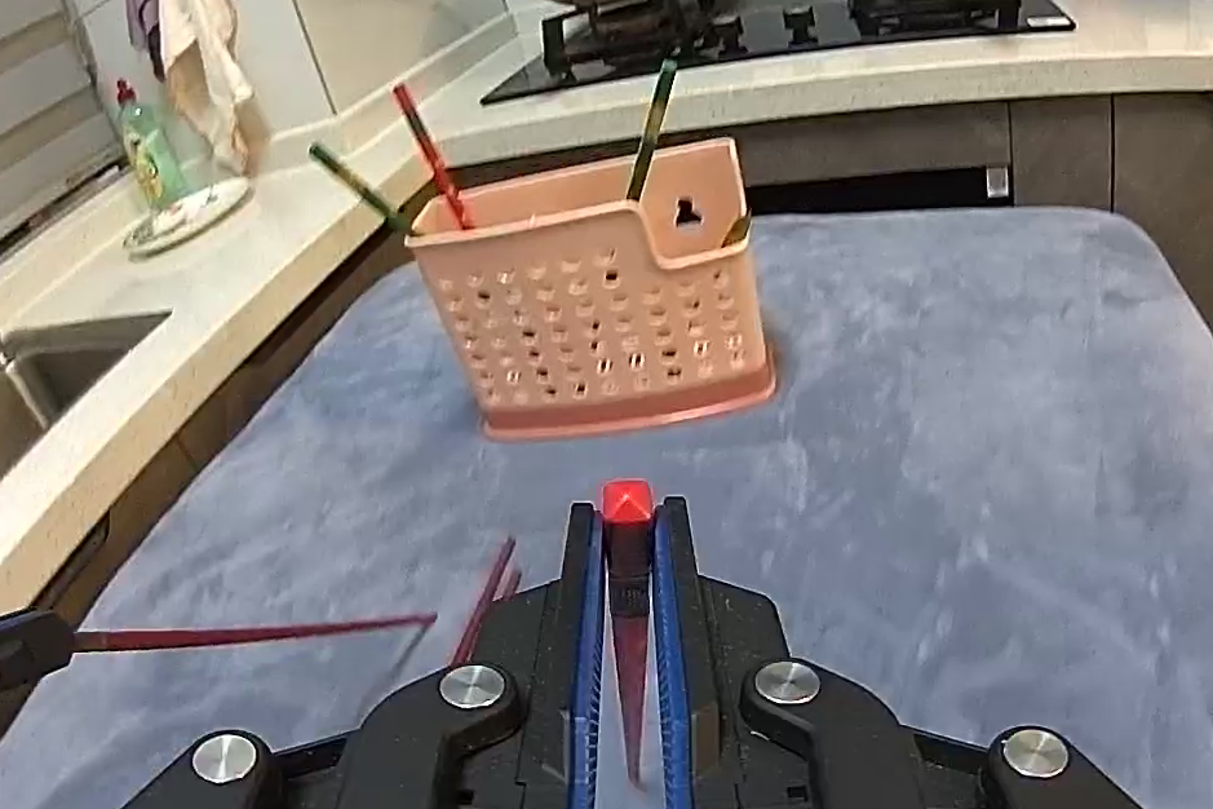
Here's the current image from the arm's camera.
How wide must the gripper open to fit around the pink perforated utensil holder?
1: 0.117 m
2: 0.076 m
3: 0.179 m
3
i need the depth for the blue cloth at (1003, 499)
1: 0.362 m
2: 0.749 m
1
